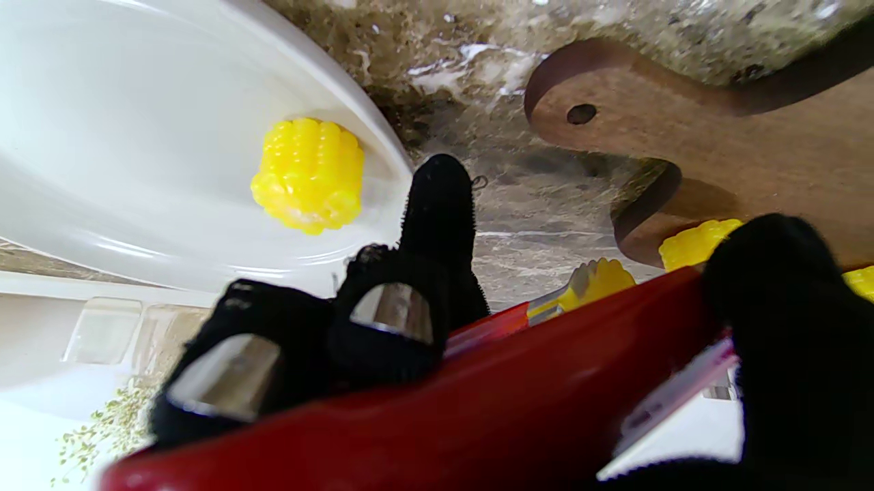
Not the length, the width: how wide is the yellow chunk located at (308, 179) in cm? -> 4.0
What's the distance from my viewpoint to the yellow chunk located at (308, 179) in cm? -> 14.3
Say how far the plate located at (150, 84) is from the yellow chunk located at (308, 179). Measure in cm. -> 7.4
